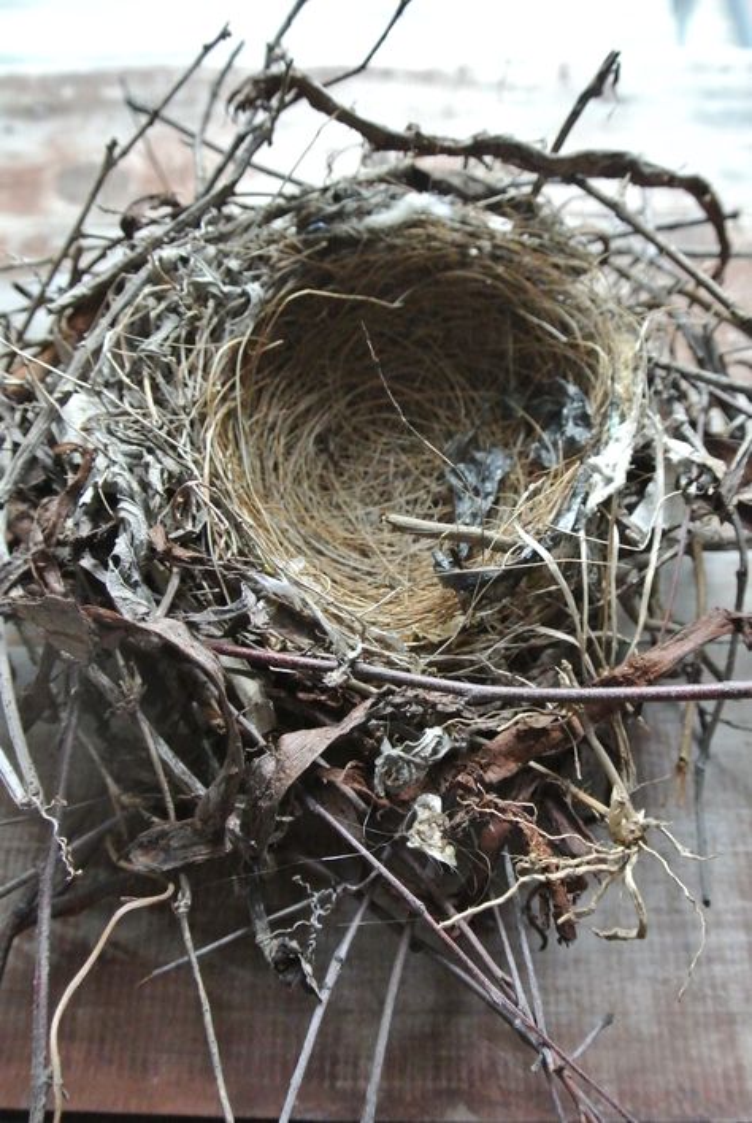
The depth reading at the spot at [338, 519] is 32.5 cm.
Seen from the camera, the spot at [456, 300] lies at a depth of 32.7 cm.
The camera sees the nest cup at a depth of 33.8 cm.
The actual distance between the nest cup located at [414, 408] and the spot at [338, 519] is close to 3.1 cm.
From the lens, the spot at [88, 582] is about 26.6 cm away.
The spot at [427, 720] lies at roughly 26.1 cm from the camera.
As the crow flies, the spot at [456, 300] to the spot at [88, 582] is 10.5 cm.
